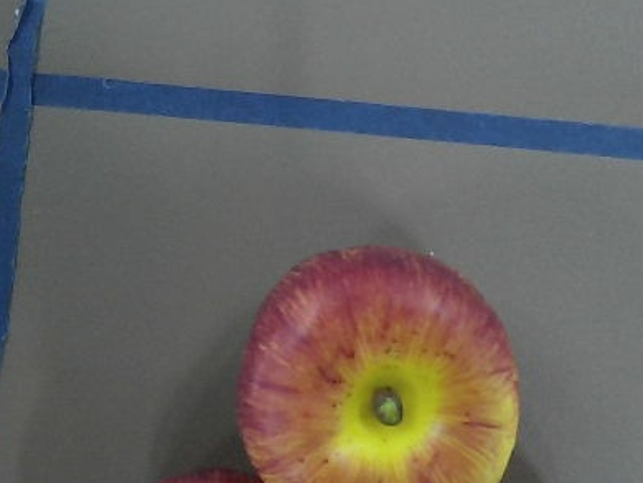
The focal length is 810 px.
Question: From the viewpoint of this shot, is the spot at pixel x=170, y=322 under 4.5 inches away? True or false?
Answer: false

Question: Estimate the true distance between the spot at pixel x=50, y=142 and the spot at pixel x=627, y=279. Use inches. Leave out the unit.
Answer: 7.1

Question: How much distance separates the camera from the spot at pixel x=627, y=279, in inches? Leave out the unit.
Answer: 9.5

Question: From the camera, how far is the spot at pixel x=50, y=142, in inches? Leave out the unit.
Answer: 9.9

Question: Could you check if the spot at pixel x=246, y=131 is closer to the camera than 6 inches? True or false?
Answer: false

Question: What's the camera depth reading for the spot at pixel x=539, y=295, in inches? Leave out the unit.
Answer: 9.5

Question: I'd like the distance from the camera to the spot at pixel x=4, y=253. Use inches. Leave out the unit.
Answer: 10.0

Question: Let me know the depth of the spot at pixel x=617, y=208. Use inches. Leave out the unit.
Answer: 9.5

